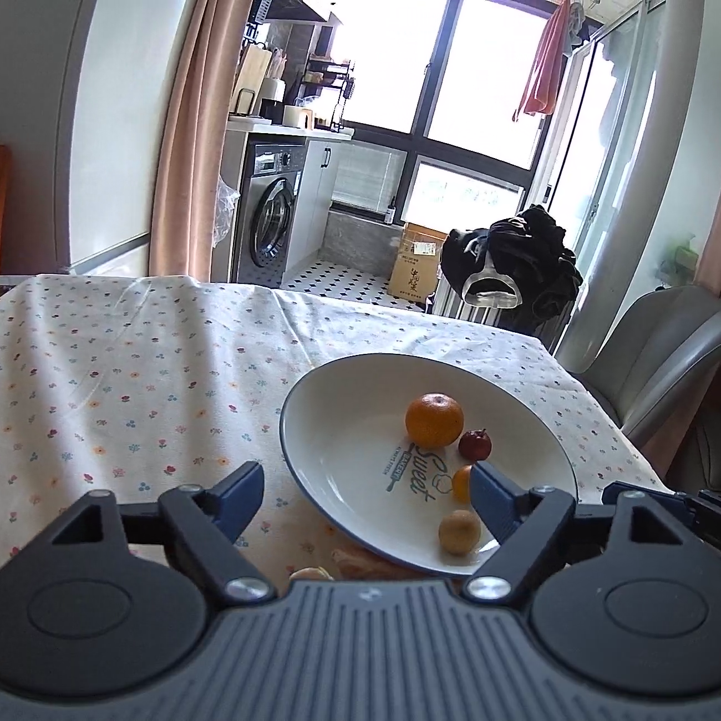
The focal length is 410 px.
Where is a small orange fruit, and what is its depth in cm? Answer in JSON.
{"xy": [435, 419], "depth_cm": 29.2}
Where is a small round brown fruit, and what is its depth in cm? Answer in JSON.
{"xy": [460, 529], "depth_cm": 22.1}
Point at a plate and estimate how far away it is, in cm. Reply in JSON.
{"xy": [349, 451], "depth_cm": 28.1}
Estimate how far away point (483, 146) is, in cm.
236.1
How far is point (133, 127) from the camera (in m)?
0.783
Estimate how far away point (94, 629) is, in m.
0.042
